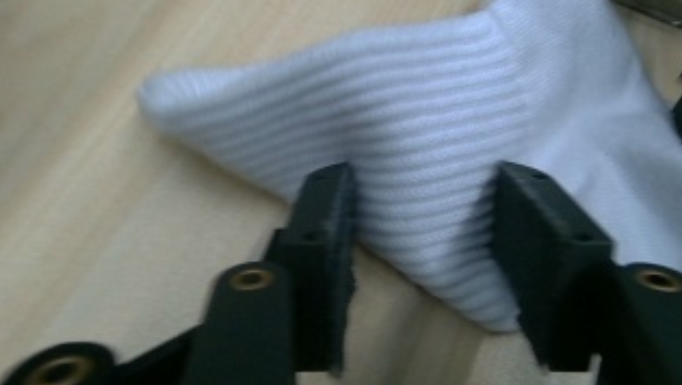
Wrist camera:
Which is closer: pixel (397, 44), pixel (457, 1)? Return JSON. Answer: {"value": "pixel (397, 44)"}
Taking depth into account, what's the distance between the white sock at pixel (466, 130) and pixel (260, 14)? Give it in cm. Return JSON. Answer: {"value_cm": 8.8}
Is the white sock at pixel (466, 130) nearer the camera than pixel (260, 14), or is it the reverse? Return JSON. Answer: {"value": "white sock at pixel (466, 130)"}
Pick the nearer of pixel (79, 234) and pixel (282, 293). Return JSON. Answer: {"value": "pixel (282, 293)"}
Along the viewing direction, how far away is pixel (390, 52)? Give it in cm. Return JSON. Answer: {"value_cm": 8.1}
